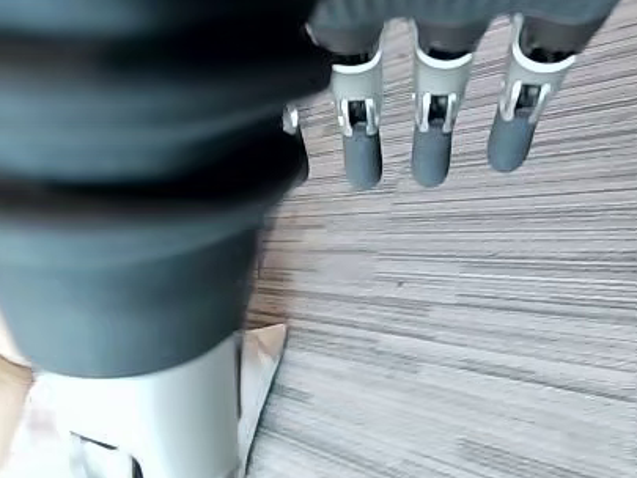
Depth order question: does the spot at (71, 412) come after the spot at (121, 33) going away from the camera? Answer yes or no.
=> Yes.
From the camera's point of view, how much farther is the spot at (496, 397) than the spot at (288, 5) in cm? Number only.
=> 62.4
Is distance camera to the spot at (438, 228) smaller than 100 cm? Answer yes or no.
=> Yes.
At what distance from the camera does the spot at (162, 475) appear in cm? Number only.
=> 10.0
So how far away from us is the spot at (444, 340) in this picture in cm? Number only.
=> 76.4
